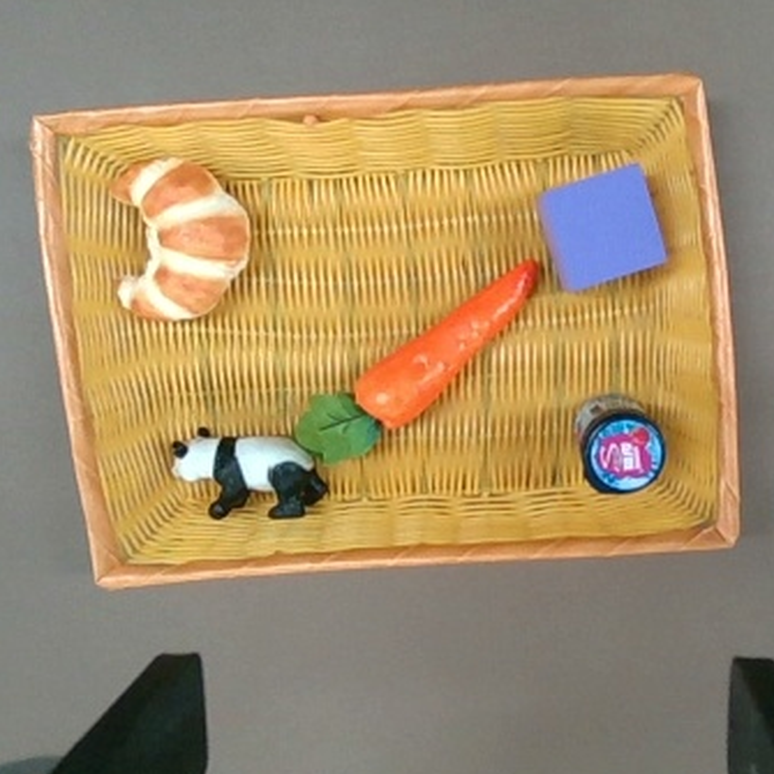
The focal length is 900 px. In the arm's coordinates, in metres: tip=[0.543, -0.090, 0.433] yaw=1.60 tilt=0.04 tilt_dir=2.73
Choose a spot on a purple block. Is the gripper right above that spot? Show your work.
Purple block: pixel (599, 222)
Where the gripper would land: (498, 430)
Gap right in the image ≈ 0.063 m
Gap up in the image ≈ 0.128 m
Image right, in the arm's axes = (cos(yaw), sin(yaw)) = (cos(1.60), sin(1.60)) = (-0.029, 1.000)
Image up, in the arm's axes = (-sin(yaw), cos(yaw)) = (-1.000, -0.029)
Move = gap right × image right + gap up × image up = 0.063 × (-0.029, 1.000) + 0.128 × (-1.000, -0.029) = (-0.130, 0.059) m
Target = tip + move = (0.543, -0.090) + (-0.130, 0.059) = (0.413, -0.031) m
Distance to move = √((-0.130)² + 0.059²) = 0.143 m
Lined up (within 0.02 m)? 0.143 ≥ 0.02, so no
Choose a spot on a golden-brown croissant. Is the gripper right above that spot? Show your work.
Golden-brown croissant: pixel (195, 218)
Where the gripper would land: (498, 430)
Gap right in the image ≈ -0.176 m
Gap up in the image ≈ 0.136 m
Image right, in the arm's axes = (cos(yaw), sin(yaw)) = (cos(1.60), sin(1.60)) = (-0.029, 1.000)
Image up, in the arm's axes = (-sin(yaw), cos(yaw)) = (-1.000, -0.029)
Move = gap right × image right + gap up × image up = -0.176 × (-0.029, 1.000) + 0.136 × (-1.000, -0.029) = (-0.131, -0.180) m
Target = tip + move = (0.543, -0.090) + (-0.131, -0.180) = (0.412, -0.270) m
Distance to move = √((-0.131)² + (-0.180)²) = 0.223 m
Lined up (within 0.02 m)? 0.223 ≥ 0.02, so no
